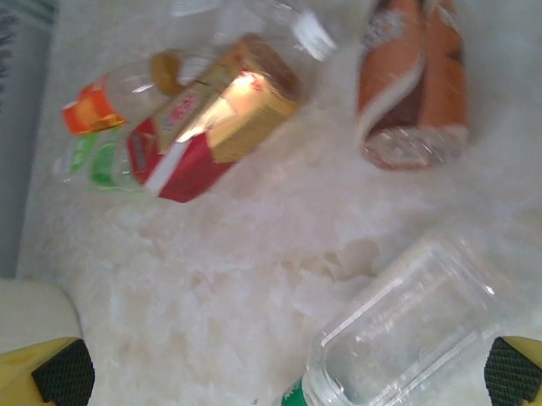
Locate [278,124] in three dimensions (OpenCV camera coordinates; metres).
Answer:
(0.006, -0.058, 0.303)

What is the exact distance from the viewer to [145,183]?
1.051 feet

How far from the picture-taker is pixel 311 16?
0.27 m

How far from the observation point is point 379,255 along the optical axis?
0.838 ft

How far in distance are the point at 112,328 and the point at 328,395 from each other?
10.92 inches

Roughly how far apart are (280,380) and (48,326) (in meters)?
0.28

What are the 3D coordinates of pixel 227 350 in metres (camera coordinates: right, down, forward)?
(-0.034, 0.115, 0.317)

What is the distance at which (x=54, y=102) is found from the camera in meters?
0.60

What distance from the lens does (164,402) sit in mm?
348

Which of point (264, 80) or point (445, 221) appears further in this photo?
point (264, 80)

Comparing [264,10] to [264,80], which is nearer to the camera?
[264,80]

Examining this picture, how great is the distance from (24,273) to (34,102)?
0.29 m

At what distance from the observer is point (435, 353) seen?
0.735ft

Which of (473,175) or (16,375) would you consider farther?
(473,175)

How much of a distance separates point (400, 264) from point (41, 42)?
0.71 meters

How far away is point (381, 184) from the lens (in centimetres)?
26.3

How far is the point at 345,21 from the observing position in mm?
304
